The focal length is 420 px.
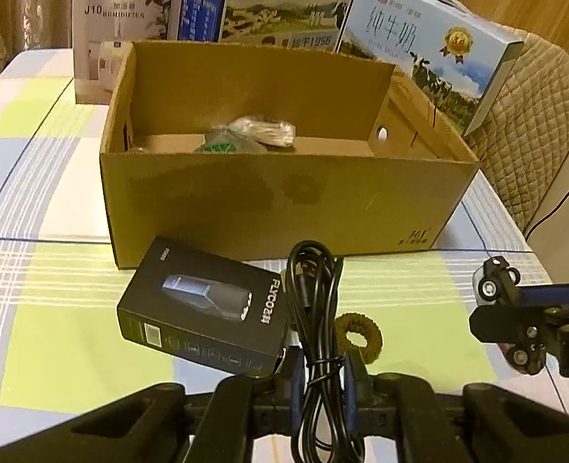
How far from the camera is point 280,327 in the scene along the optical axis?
302 mm

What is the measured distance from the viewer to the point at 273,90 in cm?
49.4

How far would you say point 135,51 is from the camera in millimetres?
405

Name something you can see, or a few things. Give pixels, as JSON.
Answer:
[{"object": "black cable", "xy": [318, 349]}, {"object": "brown ring", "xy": [359, 336]}]

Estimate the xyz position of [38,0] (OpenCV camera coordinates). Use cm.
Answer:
(-97.0, -89.4, 121.2)

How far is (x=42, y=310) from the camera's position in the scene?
315mm

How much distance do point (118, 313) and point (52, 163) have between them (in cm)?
25.7

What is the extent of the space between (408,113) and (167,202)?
0.31 metres

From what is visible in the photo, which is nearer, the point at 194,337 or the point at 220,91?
the point at 194,337

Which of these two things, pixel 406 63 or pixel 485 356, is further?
pixel 406 63

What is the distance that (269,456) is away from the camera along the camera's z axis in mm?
270

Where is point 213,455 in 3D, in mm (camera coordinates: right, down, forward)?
(-13, 39, 65)

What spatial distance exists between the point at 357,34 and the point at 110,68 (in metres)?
0.41

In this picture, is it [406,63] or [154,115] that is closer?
[154,115]

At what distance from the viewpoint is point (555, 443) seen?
0.181 ft

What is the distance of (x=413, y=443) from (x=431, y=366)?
1.030ft

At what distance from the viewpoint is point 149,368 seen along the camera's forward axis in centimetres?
30.3

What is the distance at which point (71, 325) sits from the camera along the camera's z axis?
31.2cm
